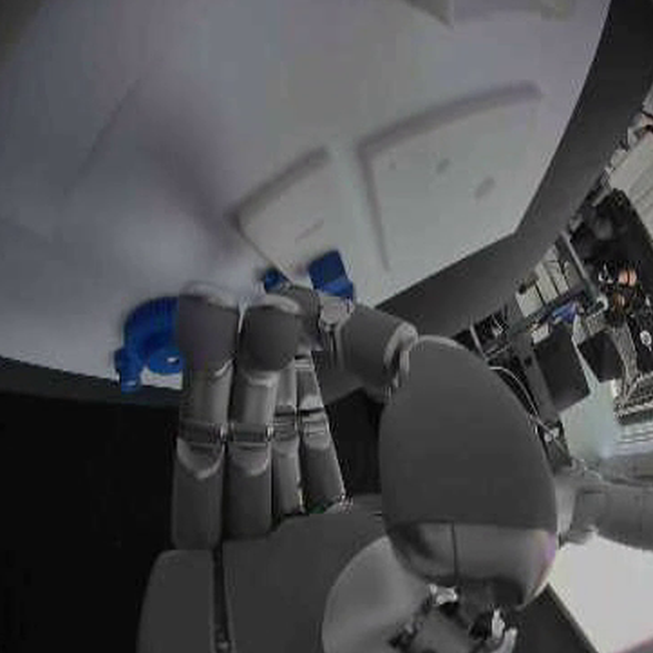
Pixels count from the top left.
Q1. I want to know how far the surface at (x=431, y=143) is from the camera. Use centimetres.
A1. roughly 10.1 centimetres

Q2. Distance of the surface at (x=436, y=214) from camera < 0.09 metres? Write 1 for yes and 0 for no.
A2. 0

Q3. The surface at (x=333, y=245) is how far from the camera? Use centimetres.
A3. roughly 14.2 centimetres

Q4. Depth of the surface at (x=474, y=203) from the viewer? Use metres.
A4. roughly 0.149 metres

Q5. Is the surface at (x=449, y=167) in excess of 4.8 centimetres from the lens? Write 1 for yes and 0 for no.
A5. 1

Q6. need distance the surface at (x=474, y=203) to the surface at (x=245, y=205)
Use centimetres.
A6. roughly 15.2 centimetres

